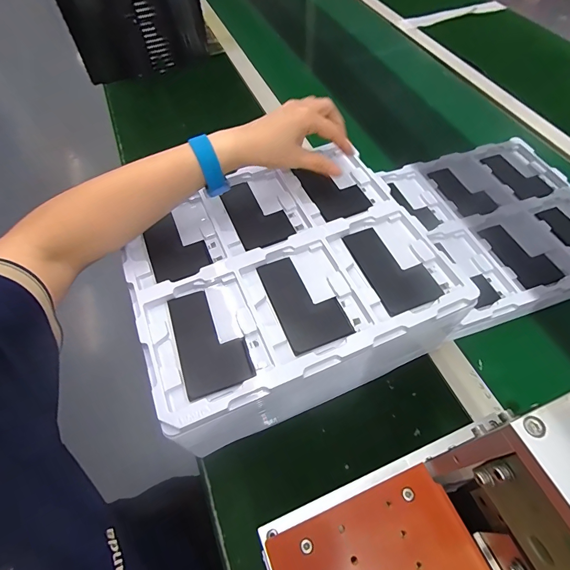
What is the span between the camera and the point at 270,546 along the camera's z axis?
0.263 m

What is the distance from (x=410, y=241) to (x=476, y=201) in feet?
0.747

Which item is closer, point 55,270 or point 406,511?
point 406,511

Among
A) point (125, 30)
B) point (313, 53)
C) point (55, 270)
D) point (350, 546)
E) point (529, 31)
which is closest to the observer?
point (350, 546)

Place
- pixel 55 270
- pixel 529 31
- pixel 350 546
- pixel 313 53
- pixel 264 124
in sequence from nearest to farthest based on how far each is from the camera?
pixel 350 546
pixel 55 270
pixel 264 124
pixel 529 31
pixel 313 53

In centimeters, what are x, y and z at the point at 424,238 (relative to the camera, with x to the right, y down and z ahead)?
(15.2, -5.1, 39.6)

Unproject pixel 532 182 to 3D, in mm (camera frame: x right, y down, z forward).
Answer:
(393, -164, 575)

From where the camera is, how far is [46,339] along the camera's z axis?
298mm

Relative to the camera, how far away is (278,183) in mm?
462

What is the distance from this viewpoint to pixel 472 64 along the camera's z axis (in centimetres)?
82.9

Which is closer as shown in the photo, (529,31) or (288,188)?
(288,188)

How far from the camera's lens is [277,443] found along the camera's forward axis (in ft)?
1.318

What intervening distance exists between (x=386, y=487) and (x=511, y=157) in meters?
0.582

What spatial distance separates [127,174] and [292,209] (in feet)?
0.598

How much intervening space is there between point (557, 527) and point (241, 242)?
339 millimetres

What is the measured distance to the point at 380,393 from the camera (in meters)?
0.428

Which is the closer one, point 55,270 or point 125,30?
point 55,270

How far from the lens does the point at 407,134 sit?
81.7 cm

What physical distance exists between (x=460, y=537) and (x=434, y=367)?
0.205 metres

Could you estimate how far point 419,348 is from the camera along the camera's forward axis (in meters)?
0.403

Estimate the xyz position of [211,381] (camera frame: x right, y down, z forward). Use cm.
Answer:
(-6.6, 8.6, 32.3)

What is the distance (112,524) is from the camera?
0.244 meters

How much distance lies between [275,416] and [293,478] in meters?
0.072
